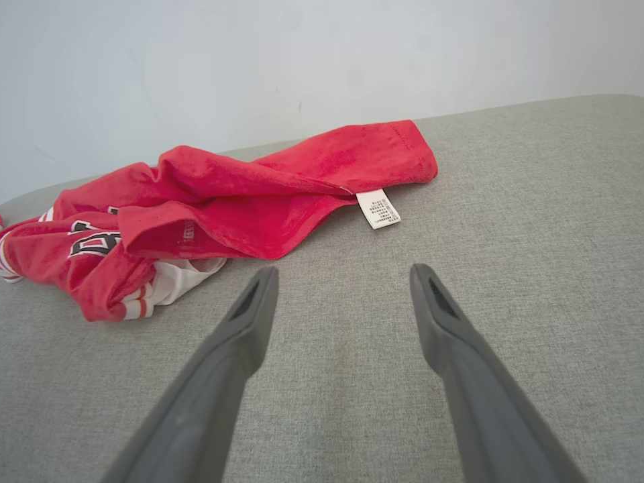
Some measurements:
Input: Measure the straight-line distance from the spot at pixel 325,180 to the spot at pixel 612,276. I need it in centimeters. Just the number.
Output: 20.4
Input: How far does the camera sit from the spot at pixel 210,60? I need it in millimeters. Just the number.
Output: 606
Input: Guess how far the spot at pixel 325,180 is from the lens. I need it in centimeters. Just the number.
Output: 26.5
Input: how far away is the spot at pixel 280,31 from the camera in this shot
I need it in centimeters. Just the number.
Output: 56.3
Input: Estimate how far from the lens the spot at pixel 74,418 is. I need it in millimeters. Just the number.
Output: 207
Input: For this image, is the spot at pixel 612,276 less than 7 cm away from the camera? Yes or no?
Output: No
